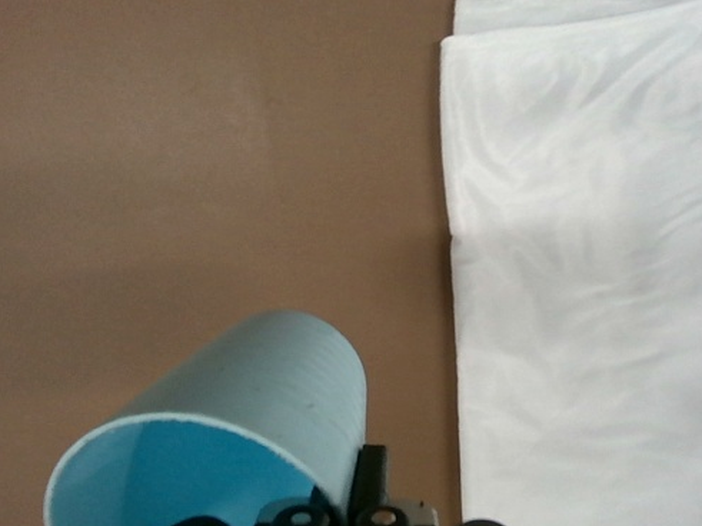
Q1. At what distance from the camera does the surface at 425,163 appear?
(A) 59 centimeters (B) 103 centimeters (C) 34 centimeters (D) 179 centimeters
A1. C

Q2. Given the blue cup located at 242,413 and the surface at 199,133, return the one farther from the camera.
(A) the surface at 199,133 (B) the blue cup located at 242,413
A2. A

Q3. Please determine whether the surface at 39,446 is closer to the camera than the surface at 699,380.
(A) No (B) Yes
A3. A

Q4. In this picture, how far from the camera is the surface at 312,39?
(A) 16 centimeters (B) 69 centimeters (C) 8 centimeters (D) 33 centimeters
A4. D

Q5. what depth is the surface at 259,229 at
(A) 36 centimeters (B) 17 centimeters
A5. A

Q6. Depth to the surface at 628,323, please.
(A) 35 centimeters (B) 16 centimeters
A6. A

